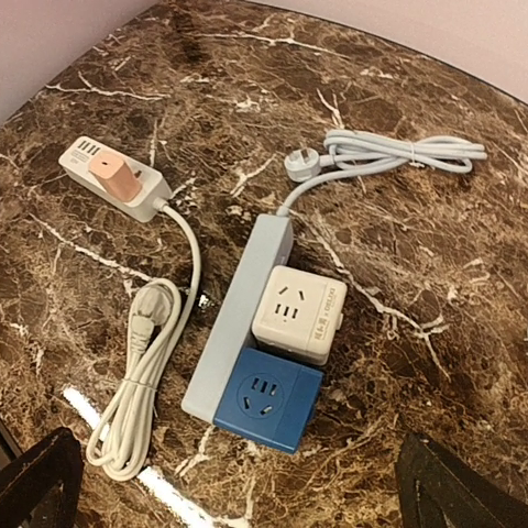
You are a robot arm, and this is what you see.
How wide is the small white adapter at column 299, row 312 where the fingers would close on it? Roughly 5.8 centimetres.
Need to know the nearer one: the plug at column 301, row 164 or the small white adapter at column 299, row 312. Closer: the small white adapter
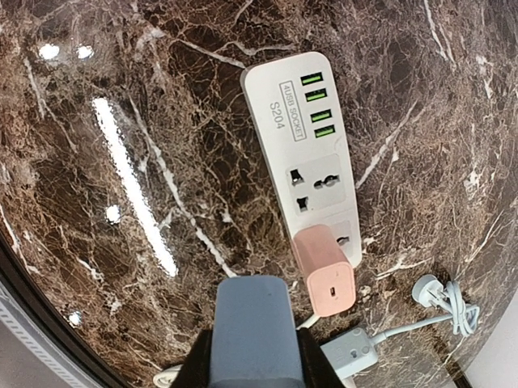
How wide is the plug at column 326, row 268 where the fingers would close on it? Roughly 2.5 centimetres.
